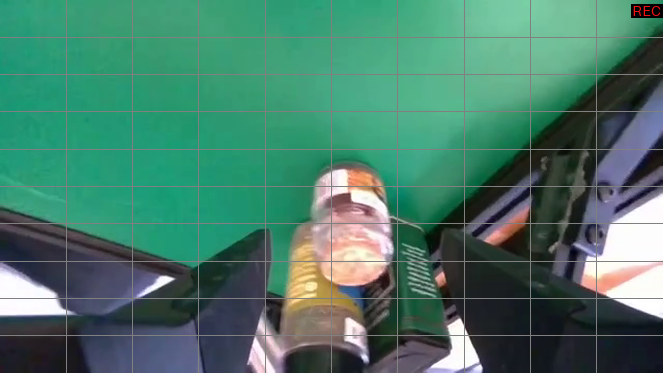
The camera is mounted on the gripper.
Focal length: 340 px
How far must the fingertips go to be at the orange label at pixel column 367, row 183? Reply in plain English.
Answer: Around 74 millimetres to the orange label at pixel column 367, row 183.
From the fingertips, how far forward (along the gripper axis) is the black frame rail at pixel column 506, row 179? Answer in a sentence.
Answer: That'd be 84 millimetres.
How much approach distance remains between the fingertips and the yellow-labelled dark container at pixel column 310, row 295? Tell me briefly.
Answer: 46 millimetres in the pointing direction.
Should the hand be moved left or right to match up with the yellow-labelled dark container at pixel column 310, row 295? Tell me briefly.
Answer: Left, judging by the image.
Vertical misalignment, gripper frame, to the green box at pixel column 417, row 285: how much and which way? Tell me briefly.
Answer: Target offset 55 millimetres down.
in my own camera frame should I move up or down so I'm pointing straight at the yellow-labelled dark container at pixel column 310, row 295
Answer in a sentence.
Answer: That's a move down.
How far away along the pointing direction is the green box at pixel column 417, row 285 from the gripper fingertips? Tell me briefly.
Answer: Around 52 millimetres forward.
